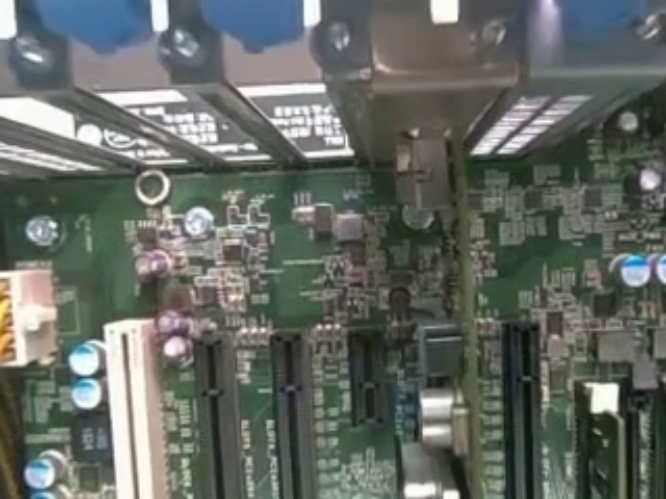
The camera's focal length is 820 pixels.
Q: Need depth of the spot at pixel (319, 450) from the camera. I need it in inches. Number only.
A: 8.7
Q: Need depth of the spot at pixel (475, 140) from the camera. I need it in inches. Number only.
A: 6.9
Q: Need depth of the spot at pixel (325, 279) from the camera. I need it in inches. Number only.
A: 8.7
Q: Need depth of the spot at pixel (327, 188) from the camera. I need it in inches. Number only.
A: 8.7
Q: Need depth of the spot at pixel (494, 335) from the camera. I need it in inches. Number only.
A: 8.5
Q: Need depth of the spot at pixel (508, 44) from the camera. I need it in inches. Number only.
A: 4.3
